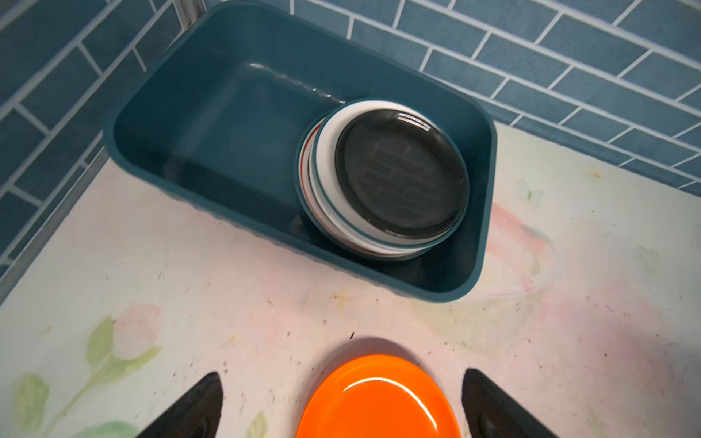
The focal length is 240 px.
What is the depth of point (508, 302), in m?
0.296
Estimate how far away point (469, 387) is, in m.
0.086
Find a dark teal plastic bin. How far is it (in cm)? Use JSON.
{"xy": [227, 132], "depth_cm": 30.6}
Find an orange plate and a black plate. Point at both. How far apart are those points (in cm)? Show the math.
Orange plate: at (375, 402), depth ≈ 22.7 cm
Black plate: at (402, 174), depth ≈ 27.1 cm
Difference in the image plane ≈ 21.0 cm
Depth difference = 27.1 - 22.7 = 4.4 cm
Straight-line distance = √(difference in the image plane² + depth difference²) = √(21.0² + 4.4²) = 21.5 cm
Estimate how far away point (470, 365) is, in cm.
26.3
